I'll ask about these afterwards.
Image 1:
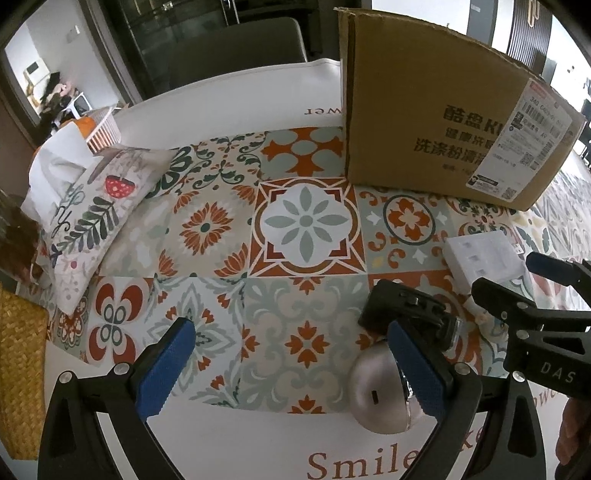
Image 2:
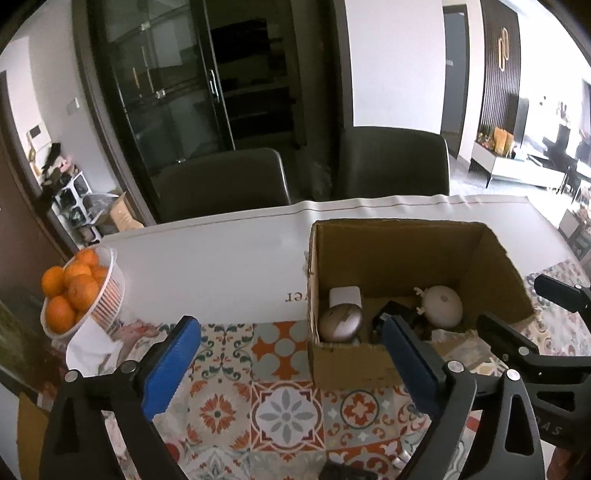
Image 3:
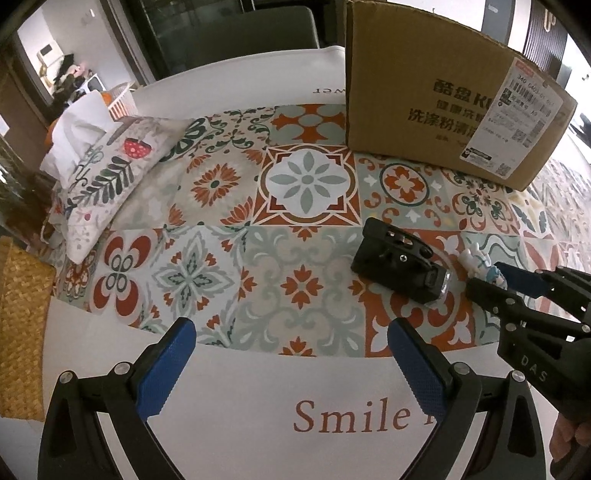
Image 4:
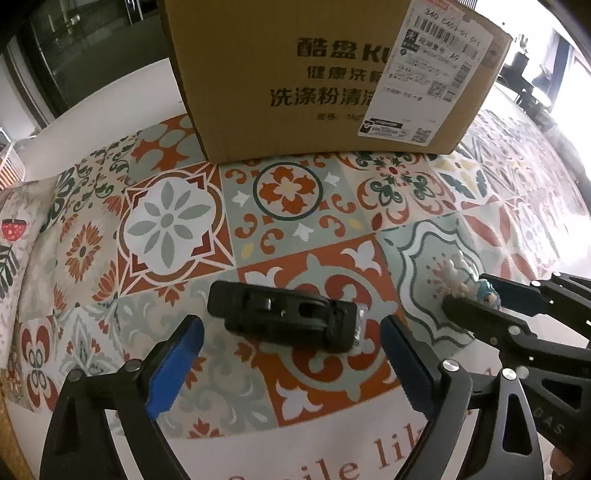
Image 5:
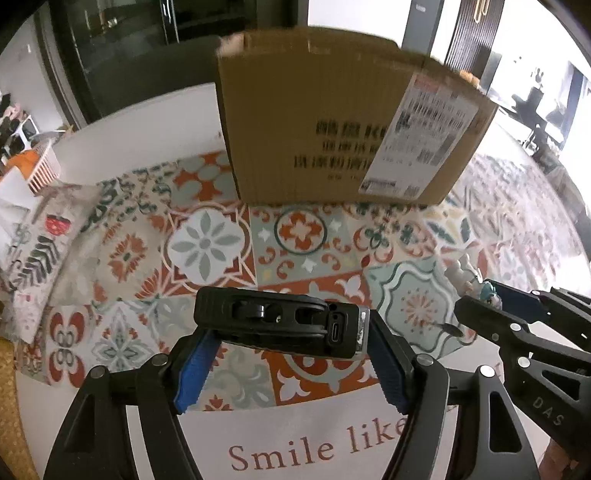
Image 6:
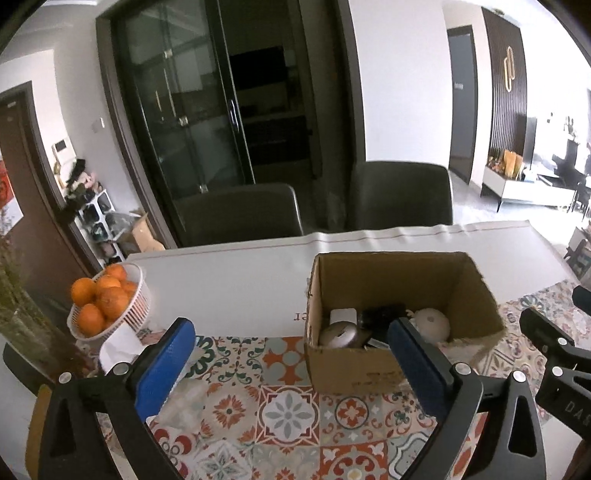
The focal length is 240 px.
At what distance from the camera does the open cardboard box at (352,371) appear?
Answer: 23.0 centimeters.
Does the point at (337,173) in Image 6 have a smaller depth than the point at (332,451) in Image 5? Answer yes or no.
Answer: No.
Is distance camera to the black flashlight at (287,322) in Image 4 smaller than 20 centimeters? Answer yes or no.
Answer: Yes.
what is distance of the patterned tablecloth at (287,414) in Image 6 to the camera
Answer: 27.6 centimeters.
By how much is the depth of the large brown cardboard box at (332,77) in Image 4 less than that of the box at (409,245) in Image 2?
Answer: 15.0 centimeters.
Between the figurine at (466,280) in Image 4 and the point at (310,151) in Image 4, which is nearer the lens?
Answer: The figurine at (466,280) in Image 4.
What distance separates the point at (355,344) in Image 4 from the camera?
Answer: 10.5 centimeters.
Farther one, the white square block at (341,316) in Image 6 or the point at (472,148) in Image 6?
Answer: The point at (472,148) in Image 6.
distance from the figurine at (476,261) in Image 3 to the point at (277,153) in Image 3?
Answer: 21.2 centimeters.
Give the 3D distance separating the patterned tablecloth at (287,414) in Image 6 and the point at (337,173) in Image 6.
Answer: 152.9 centimeters.
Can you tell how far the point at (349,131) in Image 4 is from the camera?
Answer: 16.1 centimeters.
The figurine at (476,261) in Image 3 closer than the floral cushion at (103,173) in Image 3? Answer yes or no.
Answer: Yes.
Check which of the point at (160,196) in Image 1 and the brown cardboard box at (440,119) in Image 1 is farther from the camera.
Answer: The point at (160,196) in Image 1.
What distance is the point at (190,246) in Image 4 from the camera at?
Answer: 14.7 centimeters.
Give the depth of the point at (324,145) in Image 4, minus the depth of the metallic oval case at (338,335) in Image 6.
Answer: -13.7 centimeters.
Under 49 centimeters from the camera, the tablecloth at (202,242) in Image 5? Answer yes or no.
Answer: Yes.
